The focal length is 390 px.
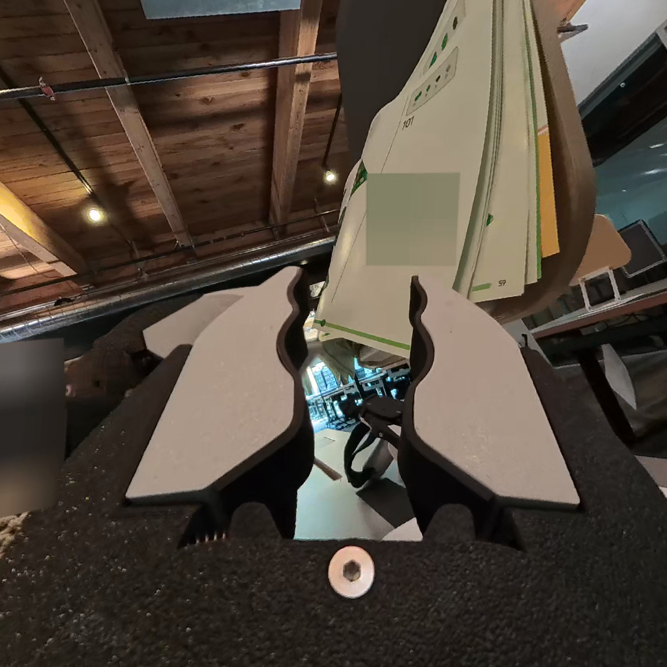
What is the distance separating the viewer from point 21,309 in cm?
477.0

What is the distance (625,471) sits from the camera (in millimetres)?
65

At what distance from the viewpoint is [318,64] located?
318.7 centimetres

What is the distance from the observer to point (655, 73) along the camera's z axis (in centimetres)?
275.8

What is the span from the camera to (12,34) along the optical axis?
7.446 ft

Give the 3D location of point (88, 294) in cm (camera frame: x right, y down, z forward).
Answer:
(-298.7, -52.3, 495.1)

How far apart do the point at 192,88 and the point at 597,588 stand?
3.795m

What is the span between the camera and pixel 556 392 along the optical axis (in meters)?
0.079

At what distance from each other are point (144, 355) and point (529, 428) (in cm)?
21.7

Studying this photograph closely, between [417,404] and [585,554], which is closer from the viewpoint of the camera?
[585,554]

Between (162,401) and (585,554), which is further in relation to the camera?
(162,401)

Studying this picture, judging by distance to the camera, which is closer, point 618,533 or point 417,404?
point 618,533

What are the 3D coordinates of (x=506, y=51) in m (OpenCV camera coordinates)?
(0.076, -0.124, 0.156)

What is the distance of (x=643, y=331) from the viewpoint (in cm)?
138.4

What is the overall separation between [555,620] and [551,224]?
0.126 metres

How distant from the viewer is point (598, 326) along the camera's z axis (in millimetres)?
1868

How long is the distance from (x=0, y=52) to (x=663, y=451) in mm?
4268

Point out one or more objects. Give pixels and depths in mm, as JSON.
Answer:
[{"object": "curved brown holder", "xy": [569, 166], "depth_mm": 135}, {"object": "booklet", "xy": [469, 141], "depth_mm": 176}, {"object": "timber ceiling", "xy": [143, 141], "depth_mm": 2929}]
